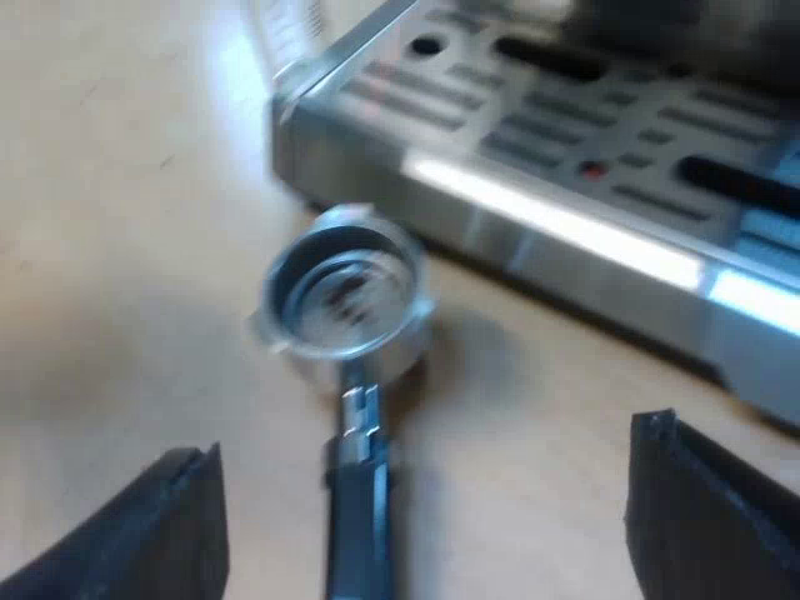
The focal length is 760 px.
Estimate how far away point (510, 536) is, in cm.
27.4
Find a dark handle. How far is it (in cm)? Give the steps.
Location: (359, 561)
Endpoints: (330, 521), (388, 521)
Apparent size = 388 - 330 = 58 px
True size: about 1.9 cm
Depth = focal length * true size / apparent size = 760 * 1.9 / 58 = 24.9 cm
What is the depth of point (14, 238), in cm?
41.2
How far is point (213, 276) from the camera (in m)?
0.374
